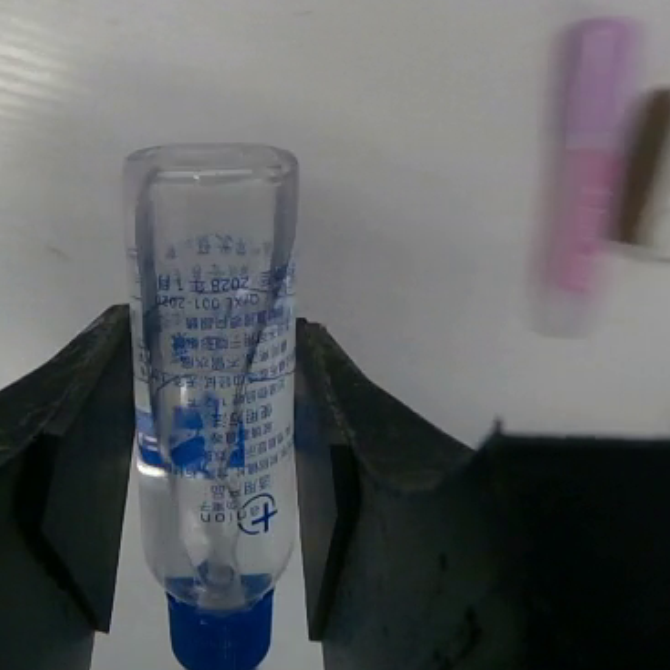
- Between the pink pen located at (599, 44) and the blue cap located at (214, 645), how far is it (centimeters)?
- about 22.4 centimeters
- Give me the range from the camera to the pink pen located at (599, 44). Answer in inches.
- about 9.7 inches
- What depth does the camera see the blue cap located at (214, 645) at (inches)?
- about 5.7 inches
